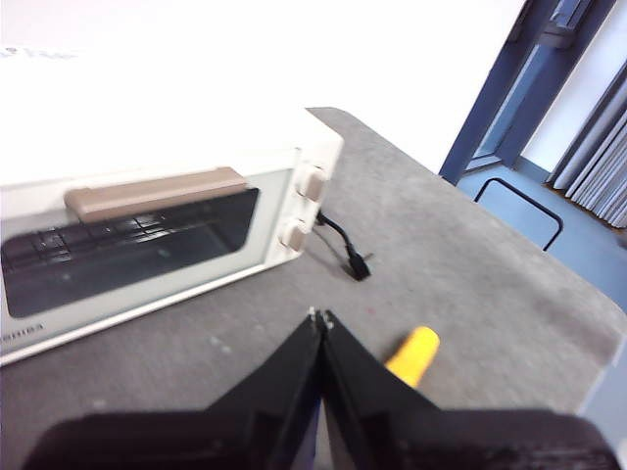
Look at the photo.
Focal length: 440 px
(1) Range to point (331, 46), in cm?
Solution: 101.3 centimetres
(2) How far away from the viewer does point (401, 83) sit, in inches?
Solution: 50.8 inches
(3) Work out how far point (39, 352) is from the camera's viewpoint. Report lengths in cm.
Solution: 41.0 centimetres
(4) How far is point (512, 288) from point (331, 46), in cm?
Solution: 65.7 centimetres
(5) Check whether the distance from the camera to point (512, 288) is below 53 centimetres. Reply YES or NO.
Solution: NO
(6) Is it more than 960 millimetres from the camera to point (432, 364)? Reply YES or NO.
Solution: NO
